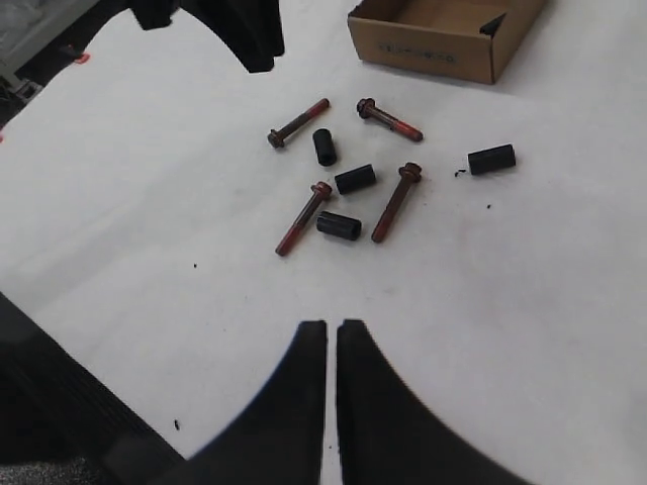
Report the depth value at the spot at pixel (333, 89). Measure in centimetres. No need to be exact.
52cm
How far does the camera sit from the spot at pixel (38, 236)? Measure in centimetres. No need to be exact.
54cm
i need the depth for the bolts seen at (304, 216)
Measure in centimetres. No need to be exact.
43cm
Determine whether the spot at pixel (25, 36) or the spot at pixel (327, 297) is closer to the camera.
The spot at pixel (327, 297)
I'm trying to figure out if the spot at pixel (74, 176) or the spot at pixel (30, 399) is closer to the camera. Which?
The spot at pixel (30, 399)
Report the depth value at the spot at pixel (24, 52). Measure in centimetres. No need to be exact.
241cm
